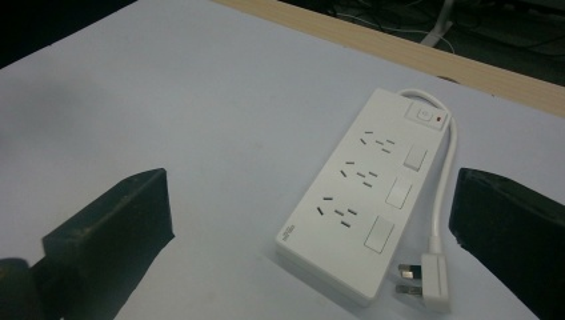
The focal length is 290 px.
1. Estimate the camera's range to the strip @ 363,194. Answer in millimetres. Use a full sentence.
The z-distance from the camera to the strip @ 363,194 is 252 mm.
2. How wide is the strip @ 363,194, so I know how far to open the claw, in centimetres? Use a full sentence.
The span of the strip @ 363,194 from edge to edge is 8.4 cm.
